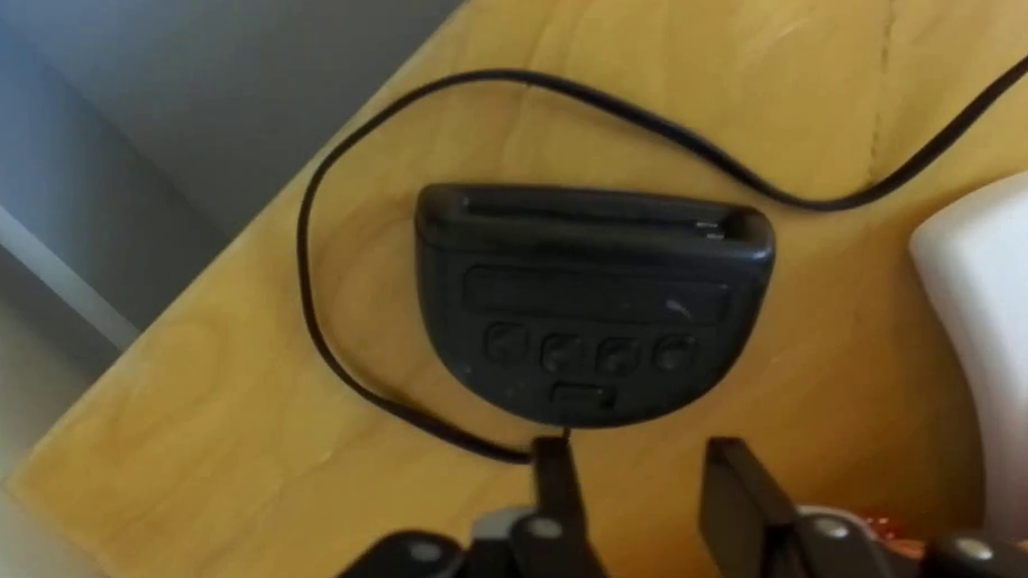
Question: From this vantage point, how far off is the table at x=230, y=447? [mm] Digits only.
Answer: 277

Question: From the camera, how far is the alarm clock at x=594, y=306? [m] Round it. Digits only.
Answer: 0.22

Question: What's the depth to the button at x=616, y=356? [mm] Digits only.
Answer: 223

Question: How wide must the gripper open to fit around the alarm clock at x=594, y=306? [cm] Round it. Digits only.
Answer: 9

